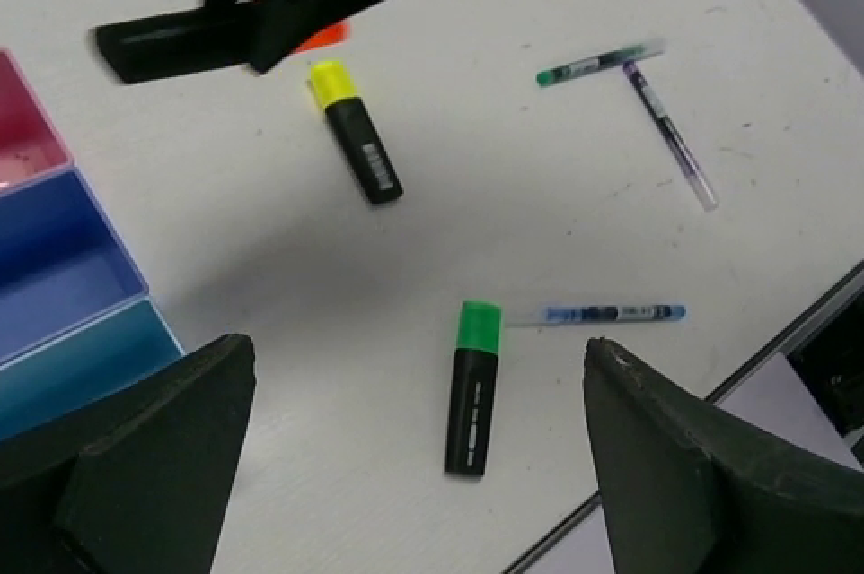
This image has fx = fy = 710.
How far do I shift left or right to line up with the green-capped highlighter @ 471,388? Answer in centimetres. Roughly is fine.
right by 2
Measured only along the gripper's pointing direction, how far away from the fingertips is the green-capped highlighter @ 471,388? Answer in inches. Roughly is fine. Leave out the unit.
5
